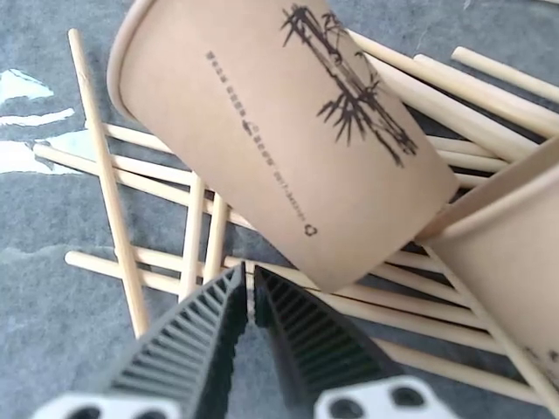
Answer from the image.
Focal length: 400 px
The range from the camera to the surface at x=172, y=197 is 14 centimeters.
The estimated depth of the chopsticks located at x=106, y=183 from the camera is 14 centimeters.
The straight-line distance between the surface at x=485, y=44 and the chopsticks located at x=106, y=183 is 14 centimeters.
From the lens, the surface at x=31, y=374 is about 14 centimeters away.
